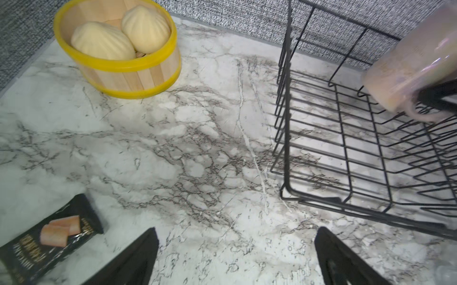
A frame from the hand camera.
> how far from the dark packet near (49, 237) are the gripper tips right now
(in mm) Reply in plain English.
The separation between the fingertips and the dark packet near (49, 237) measures 199 millimeters.
